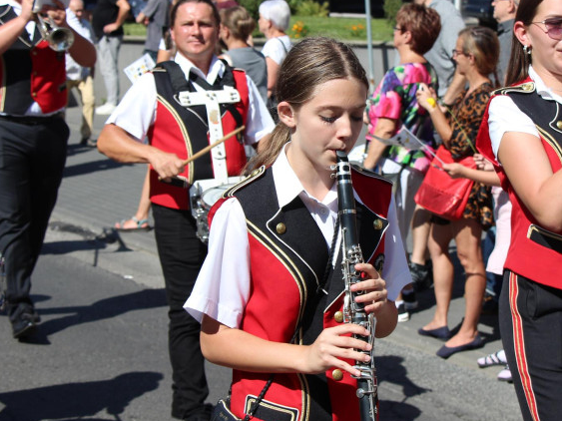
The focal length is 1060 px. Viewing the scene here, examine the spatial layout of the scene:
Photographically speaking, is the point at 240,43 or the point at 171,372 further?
the point at 240,43

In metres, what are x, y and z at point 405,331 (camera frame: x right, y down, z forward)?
(0.82, 0.80, 7.00)

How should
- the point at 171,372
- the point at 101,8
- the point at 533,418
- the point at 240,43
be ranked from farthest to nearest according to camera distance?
1. the point at 101,8
2. the point at 240,43
3. the point at 171,372
4. the point at 533,418

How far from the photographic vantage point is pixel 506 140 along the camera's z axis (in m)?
3.25

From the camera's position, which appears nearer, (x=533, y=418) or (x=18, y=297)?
(x=533, y=418)

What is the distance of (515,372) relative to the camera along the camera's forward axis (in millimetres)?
3378

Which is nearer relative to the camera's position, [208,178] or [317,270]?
[317,270]

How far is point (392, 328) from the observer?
9.32 feet

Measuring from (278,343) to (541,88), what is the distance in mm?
1283

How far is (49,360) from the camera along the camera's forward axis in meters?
6.37

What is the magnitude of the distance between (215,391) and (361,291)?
3472mm

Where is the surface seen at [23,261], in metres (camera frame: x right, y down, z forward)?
(-1.62, 0.32, 6.72)

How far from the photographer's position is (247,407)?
2778mm

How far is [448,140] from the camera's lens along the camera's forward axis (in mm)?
6512

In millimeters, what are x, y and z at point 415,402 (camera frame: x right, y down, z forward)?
(737, 1051, 5841)

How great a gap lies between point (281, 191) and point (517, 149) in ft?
2.82

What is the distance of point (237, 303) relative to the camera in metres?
2.73

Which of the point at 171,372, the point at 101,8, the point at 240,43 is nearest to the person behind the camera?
the point at 171,372

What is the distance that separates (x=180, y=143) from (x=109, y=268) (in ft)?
12.9

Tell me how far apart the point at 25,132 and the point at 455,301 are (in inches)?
126

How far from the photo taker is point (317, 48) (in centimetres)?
279

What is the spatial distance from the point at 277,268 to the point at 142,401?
10.4 ft

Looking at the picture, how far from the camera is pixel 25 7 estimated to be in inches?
246
